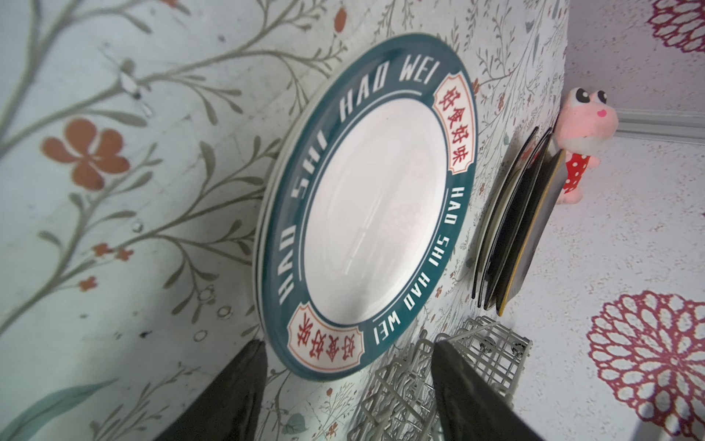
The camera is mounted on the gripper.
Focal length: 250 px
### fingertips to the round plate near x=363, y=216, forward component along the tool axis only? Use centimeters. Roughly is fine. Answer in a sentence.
Depth-wise, along the approach, the round plate near x=363, y=216 lies in front of the fingers by 6 centimeters.

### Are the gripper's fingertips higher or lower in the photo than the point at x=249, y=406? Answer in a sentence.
The gripper's fingertips are higher in the photo.

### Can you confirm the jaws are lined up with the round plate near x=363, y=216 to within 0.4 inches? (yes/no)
no

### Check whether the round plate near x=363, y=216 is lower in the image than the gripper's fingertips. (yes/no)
No.

